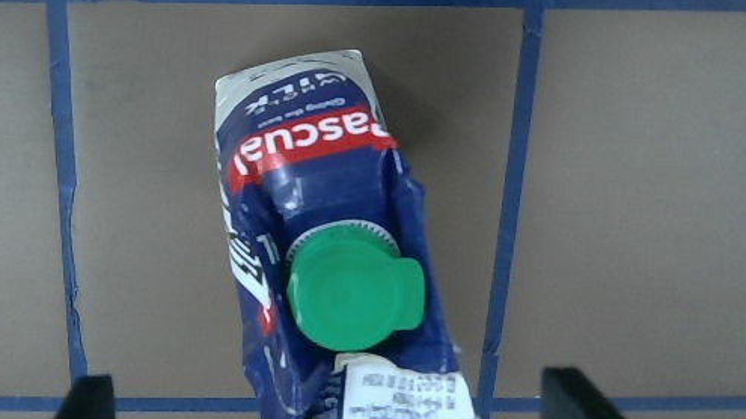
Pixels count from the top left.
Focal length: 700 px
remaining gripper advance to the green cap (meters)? 0.017
